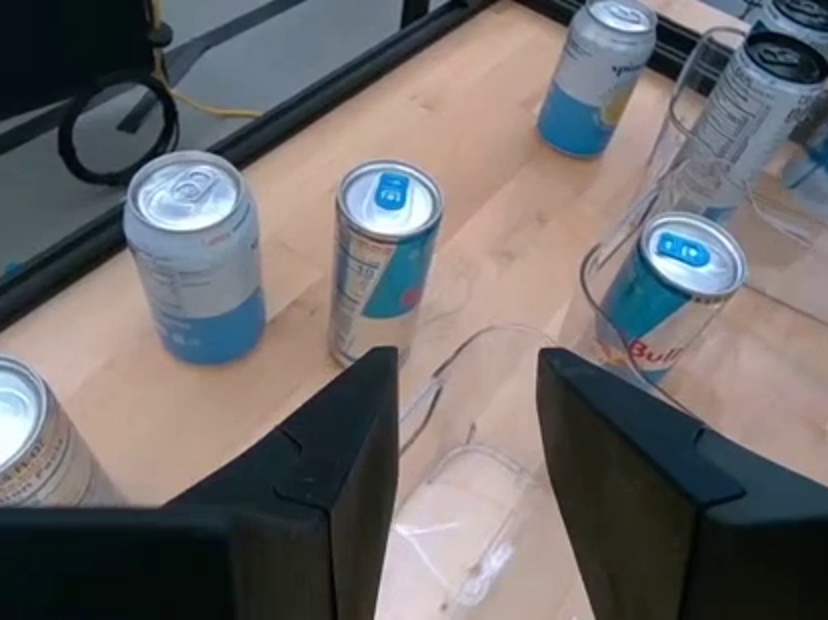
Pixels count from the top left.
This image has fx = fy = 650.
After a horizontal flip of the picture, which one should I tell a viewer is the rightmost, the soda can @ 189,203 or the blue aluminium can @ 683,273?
the soda can
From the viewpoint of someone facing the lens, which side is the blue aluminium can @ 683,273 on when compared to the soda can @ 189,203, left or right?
left
